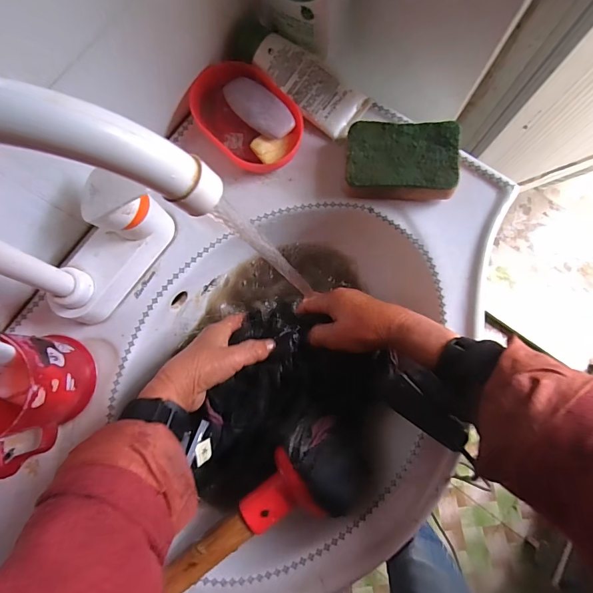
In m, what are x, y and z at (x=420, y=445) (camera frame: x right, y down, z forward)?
(0.114, 0.137, 0.342)

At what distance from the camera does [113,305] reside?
36.6 centimetres

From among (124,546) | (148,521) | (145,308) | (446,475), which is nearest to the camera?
(124,546)

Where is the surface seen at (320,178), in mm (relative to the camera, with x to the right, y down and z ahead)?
(26, -127, 399)

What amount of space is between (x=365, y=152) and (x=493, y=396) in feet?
0.809

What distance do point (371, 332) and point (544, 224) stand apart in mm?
1177

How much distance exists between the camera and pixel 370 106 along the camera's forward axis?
39.7cm

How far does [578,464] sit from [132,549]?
269mm

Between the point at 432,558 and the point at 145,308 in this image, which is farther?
the point at 432,558

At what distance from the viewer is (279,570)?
330 mm

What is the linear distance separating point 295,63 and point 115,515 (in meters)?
0.428

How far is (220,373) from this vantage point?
34.8cm

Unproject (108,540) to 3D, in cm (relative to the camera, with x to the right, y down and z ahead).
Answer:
(-11.0, 14.4, 21.9)

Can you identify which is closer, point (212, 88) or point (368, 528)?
point (368, 528)

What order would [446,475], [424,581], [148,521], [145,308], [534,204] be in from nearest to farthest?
[148,521] → [446,475] → [145,308] → [424,581] → [534,204]

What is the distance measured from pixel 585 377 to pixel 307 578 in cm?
27.8

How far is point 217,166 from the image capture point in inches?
15.96

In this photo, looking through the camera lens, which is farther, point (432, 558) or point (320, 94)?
point (432, 558)

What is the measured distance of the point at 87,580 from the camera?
0.201 meters

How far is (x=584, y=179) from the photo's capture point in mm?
1432

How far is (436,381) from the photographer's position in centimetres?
29.1

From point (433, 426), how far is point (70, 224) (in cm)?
37.4

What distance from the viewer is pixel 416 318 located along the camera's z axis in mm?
319
